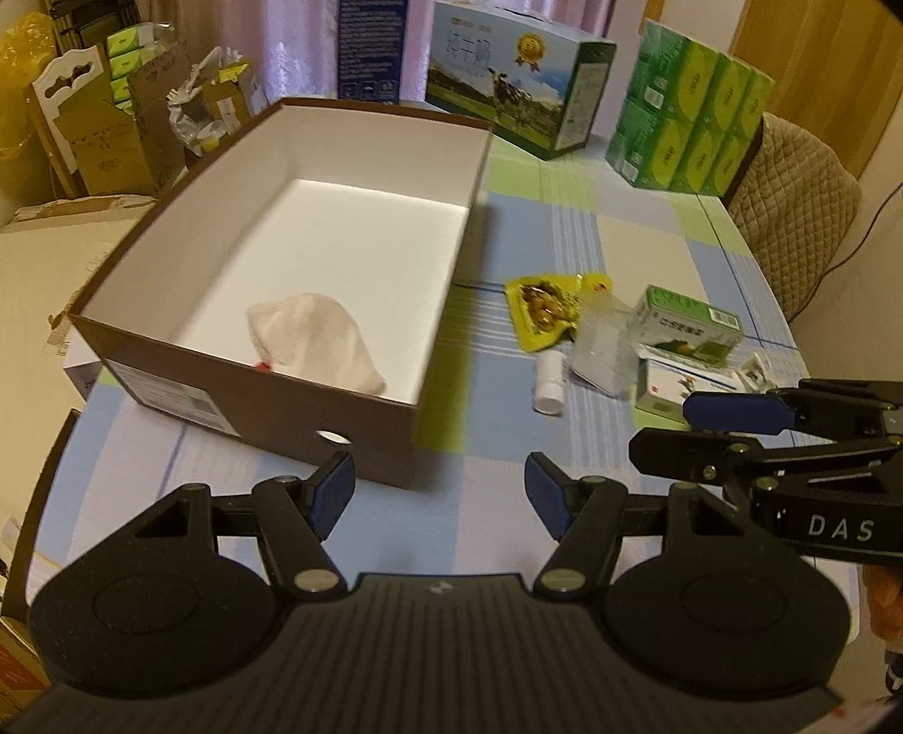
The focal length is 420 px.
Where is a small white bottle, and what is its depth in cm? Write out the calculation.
Pixel: (551, 384)
Edge pixels: (548, 415), (552, 349)
Size in the image = √((552 − 548)² + (415 − 349)²) = 66 px
Real size ≈ 5.4 cm
Distance from the camera = focal length × real size ÷ size in the image = 420 × 5.4 ÷ 66 = 34.4 cm
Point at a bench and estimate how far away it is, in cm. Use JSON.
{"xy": [508, 237], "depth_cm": 45.5}
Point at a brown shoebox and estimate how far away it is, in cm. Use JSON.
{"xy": [271, 407], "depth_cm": 21.4}
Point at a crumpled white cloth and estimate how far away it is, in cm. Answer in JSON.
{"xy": [316, 339], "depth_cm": 29.0}
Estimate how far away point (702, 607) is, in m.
0.046
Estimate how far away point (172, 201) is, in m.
0.277
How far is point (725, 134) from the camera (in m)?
0.502
